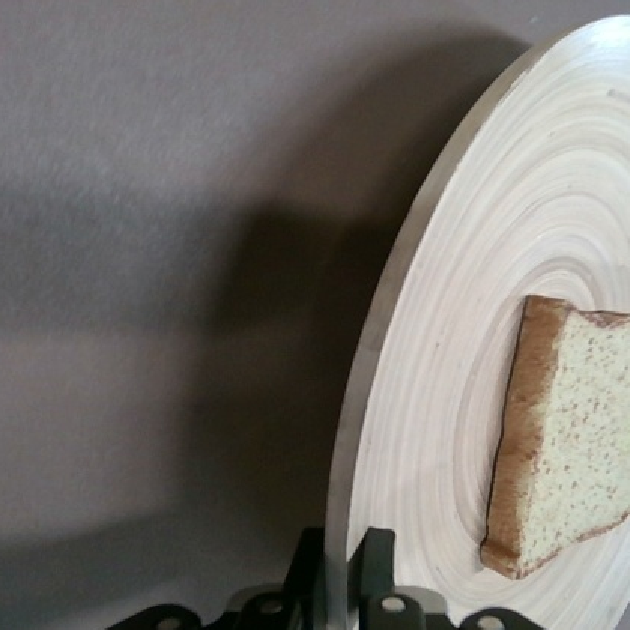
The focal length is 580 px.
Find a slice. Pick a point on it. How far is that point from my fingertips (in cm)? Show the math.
Where the fingertips would meet: at (345, 586), depth ≈ 16.4 cm
Slice: at (593, 400), depth ≈ 24.5 cm
Forward = object depth − fingertip depth = 24.5 − 16.4 = 8.1 cm
Right of the fingertips ≈ 9.9 cm
Down from the fingertips ≈ -4.8 cm
Total distance = √(forward² + right² + down²) = √(8.1² + 9.9² + (-4.8)²) = 13.7 cm
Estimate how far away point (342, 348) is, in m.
0.180
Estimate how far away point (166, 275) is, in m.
0.137
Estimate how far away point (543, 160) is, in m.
0.191
